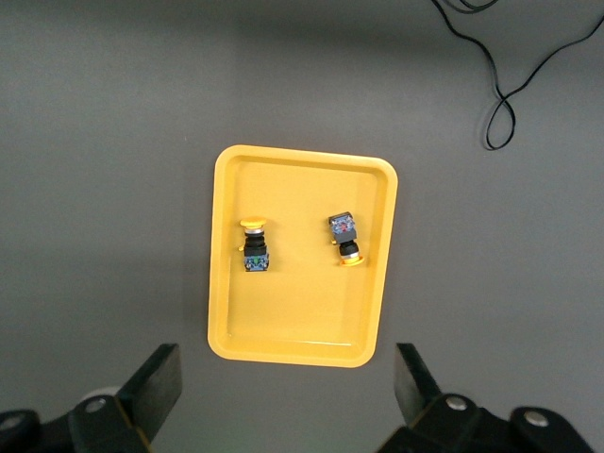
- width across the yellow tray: 0.26 m
